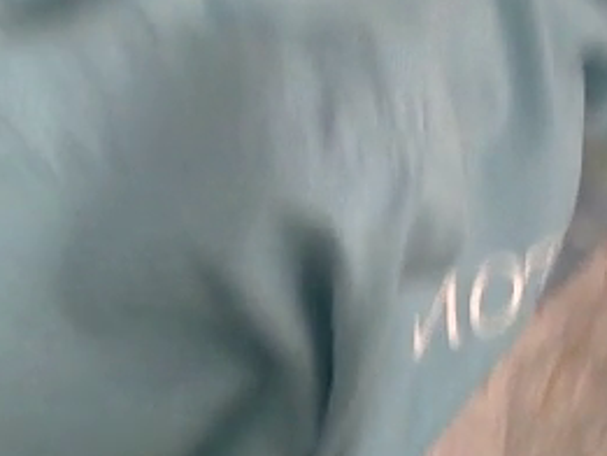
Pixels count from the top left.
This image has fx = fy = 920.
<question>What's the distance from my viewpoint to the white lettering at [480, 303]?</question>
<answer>Around 8.1 inches.</answer>
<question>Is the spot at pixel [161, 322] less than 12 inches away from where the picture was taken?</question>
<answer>Yes.</answer>
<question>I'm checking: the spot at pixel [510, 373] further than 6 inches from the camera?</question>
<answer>Yes.</answer>
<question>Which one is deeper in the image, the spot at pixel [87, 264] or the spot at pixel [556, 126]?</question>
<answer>The spot at pixel [556, 126].</answer>
